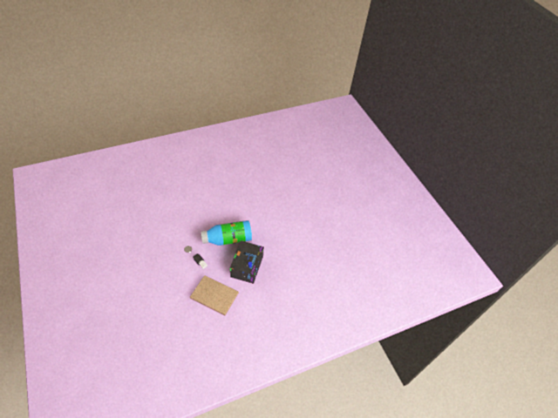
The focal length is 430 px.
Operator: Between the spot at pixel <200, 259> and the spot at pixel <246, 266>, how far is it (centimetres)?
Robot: 11.6
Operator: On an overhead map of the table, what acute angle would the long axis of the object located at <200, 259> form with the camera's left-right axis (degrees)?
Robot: 49
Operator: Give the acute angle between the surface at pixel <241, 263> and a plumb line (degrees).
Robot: 90
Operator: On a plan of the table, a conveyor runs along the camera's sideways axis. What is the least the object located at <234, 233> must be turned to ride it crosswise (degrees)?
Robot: 72
